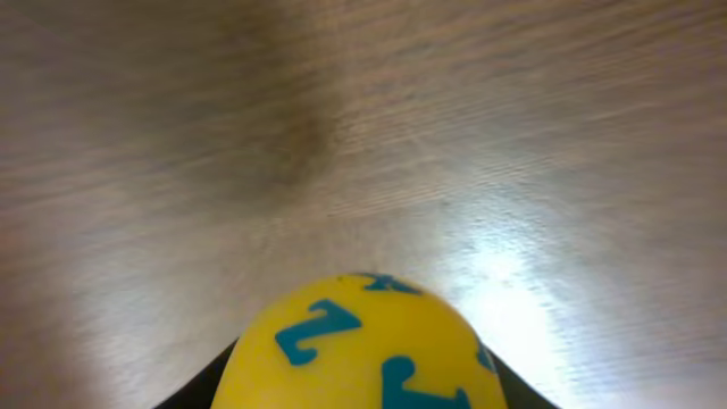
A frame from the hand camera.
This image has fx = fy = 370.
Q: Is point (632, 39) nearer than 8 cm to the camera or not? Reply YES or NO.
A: NO
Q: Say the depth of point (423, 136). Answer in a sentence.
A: The camera sees point (423, 136) at a depth of 13 cm.
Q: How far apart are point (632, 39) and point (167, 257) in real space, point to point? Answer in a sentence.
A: In the real scene, point (632, 39) and point (167, 257) are separated by 18 cm, point to point.
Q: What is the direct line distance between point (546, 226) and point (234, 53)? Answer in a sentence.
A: The distance of point (546, 226) from point (234, 53) is about 13 cm.
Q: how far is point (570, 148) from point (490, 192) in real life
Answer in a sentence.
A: The distance from point (490, 192) to point (570, 148) is 3 cm.
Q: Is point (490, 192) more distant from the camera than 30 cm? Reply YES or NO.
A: NO
